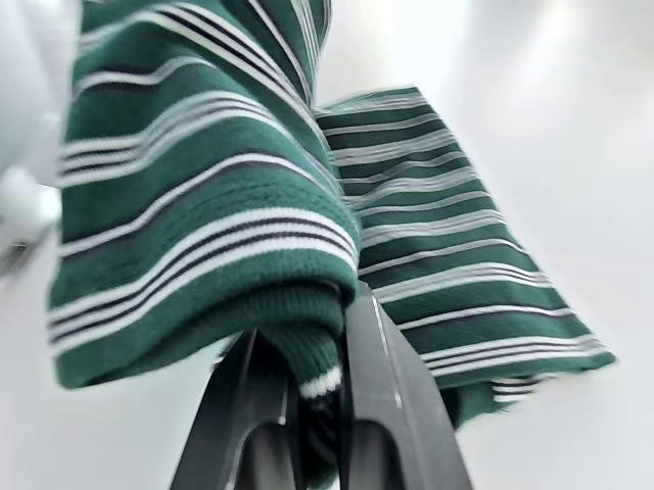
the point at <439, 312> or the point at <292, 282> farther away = point at <439, 312>
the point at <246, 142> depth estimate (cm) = 6.7
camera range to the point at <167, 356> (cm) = 6.4
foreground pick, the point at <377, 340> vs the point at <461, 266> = point at <377, 340>
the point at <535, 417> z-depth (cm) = 12.4
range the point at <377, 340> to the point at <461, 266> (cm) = 10.5
